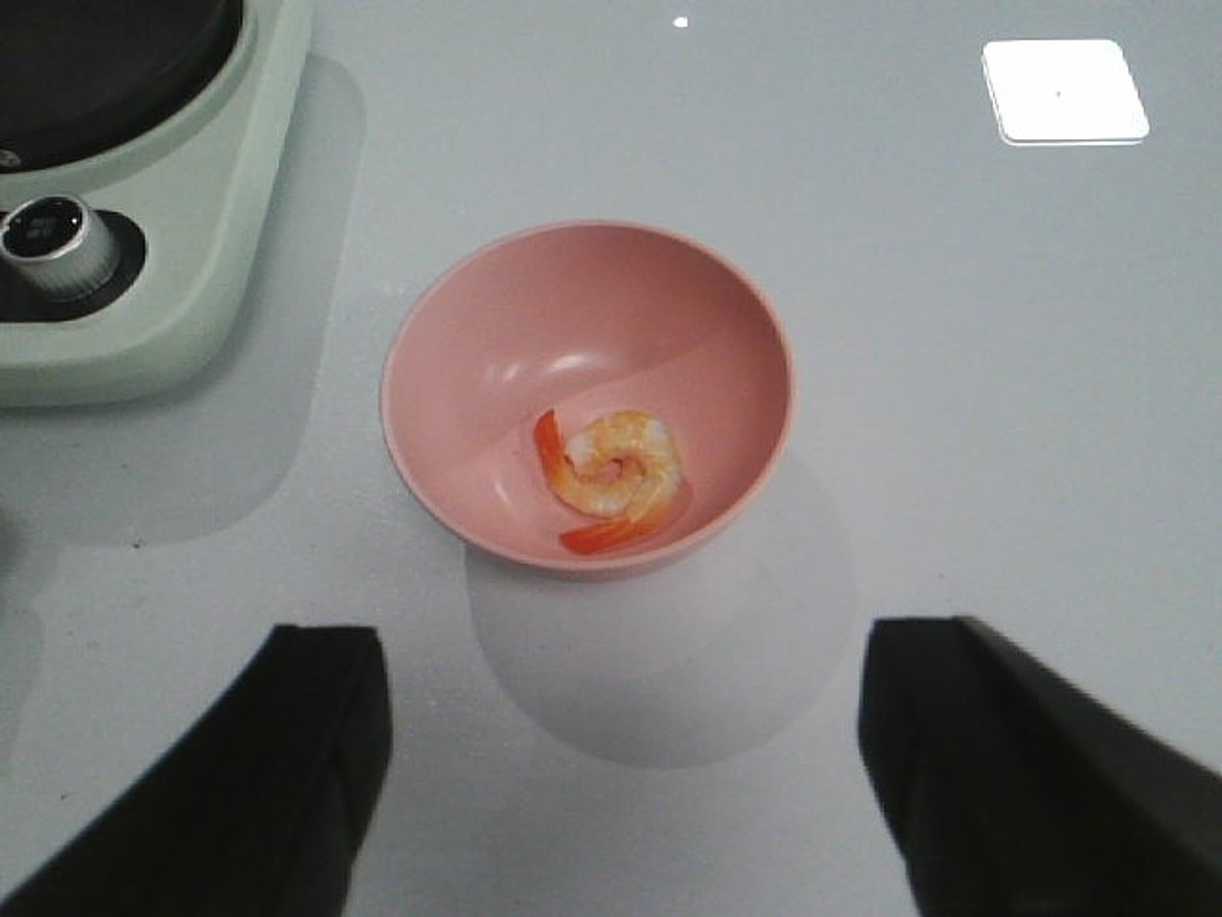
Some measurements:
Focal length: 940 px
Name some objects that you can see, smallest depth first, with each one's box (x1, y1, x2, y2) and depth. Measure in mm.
1. light green electric stove: [0, 0, 311, 407]; 336 mm
2. orange shrimp: [535, 409, 682, 554]; 338 mm
3. pink bowl: [382, 222, 794, 575]; 359 mm
4. white square: [983, 40, 1149, 145]; 451 mm

